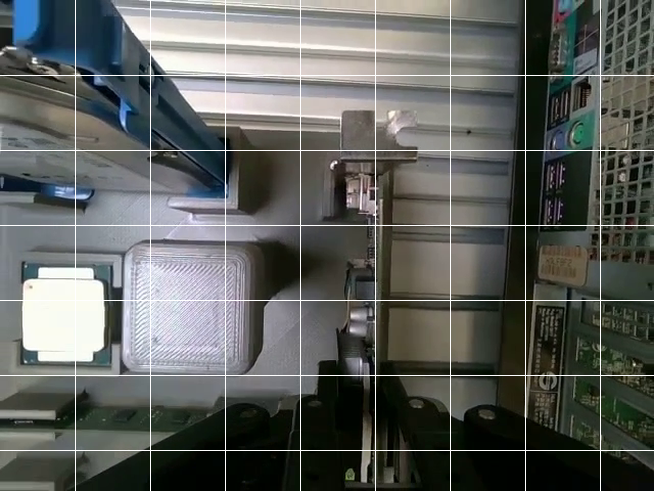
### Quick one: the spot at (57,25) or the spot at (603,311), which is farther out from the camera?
spot at (603,311)

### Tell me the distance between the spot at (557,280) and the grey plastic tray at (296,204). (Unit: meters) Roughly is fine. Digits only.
0.14

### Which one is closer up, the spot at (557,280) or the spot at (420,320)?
spot at (557,280)

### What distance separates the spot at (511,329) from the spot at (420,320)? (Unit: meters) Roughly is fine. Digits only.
0.05

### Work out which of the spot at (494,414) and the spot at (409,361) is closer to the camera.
spot at (494,414)

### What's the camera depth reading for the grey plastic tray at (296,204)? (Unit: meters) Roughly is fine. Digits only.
0.22

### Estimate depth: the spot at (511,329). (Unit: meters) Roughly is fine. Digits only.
0.21

